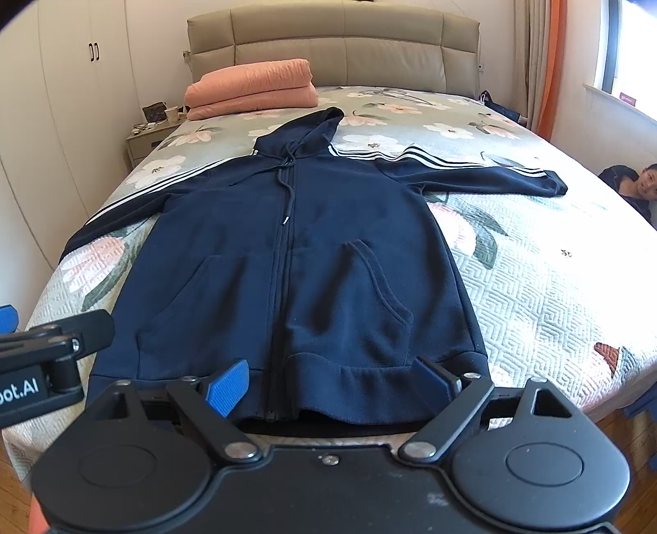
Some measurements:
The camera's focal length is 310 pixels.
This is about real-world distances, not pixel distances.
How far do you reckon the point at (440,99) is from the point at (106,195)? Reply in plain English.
Roughly 1.991 m.
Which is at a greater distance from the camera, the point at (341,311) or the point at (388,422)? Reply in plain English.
The point at (341,311) is farther.
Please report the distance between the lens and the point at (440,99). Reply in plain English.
About 1.435 m from the camera.
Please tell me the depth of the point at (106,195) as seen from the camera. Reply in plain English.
About 1.349 m.
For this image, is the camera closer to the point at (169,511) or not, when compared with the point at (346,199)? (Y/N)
Y
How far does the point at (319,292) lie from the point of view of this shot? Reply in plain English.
Approximately 0.364 m.
